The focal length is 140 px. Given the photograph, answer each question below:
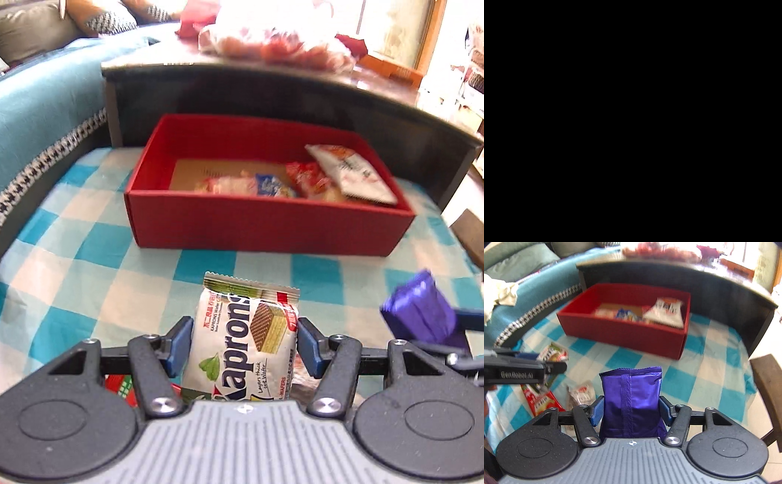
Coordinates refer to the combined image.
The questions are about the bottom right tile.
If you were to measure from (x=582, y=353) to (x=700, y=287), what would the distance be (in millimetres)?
326

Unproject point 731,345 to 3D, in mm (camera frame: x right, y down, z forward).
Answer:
(230, -50, 265)

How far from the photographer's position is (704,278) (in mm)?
250

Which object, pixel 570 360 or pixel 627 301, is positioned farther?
pixel 627 301

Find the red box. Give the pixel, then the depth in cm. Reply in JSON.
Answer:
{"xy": [621, 337], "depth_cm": 26.3}

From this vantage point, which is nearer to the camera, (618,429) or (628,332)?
(618,429)

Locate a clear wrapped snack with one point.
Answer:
(581,394)

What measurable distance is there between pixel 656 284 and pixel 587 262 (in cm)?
26.2

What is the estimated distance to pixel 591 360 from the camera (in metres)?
0.274

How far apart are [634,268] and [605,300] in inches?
5.68

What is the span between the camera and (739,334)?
1.023 feet

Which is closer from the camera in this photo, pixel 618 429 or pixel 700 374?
pixel 618 429

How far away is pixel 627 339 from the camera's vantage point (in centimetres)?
26.3

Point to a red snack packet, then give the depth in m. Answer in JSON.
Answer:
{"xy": [539, 400], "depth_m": 0.213}

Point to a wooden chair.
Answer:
[767, 387]

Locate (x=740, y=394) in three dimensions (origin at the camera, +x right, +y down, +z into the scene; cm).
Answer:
(20.0, 5.0, 19.6)

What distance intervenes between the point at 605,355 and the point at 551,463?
0.251 meters

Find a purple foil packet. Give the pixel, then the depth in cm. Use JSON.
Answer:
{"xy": [632, 400], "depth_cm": 12.9}

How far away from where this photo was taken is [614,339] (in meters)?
0.278

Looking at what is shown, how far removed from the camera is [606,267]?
1.116ft

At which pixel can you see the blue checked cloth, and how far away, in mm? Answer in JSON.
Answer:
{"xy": [707, 372], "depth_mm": 235}

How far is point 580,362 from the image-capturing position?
10.71 inches

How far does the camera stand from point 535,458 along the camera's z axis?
0.119ft
